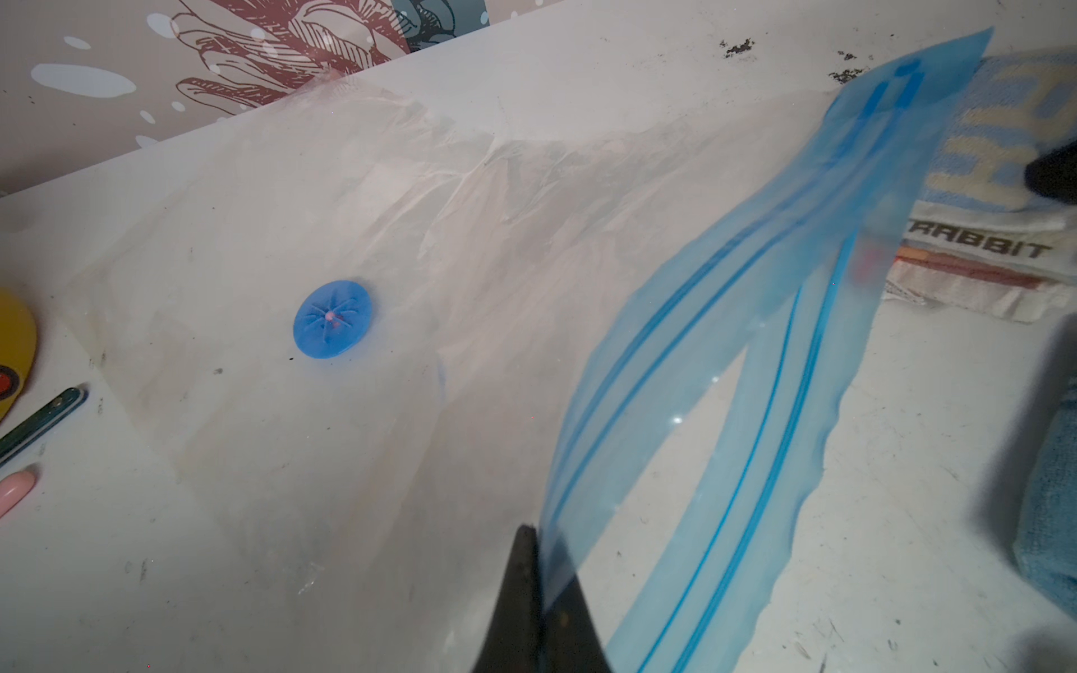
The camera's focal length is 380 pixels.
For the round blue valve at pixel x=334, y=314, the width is 6cm.
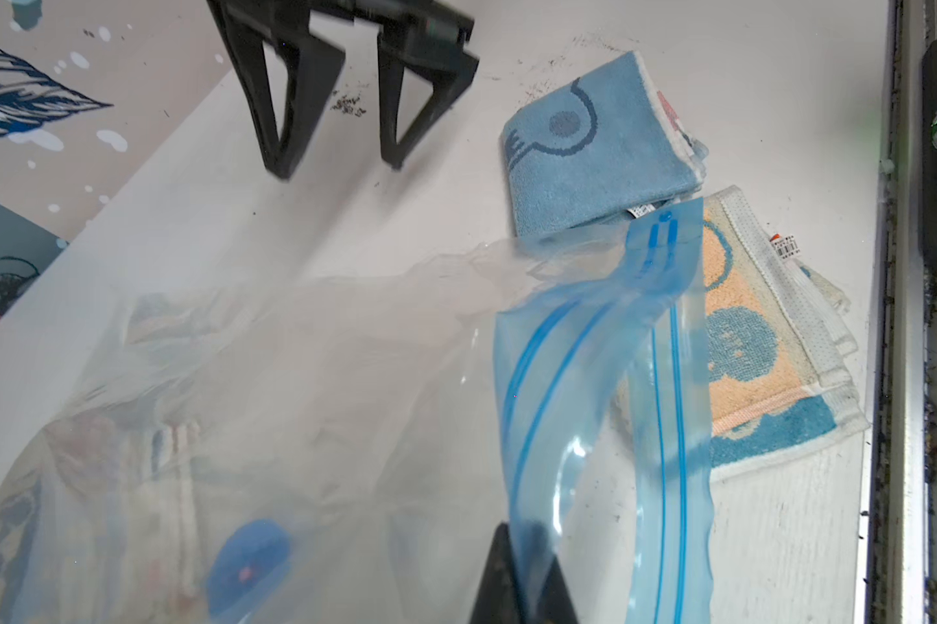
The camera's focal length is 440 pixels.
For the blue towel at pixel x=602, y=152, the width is 14cm.
